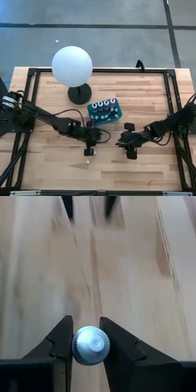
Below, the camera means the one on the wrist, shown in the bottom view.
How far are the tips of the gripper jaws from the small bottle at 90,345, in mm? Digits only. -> 33
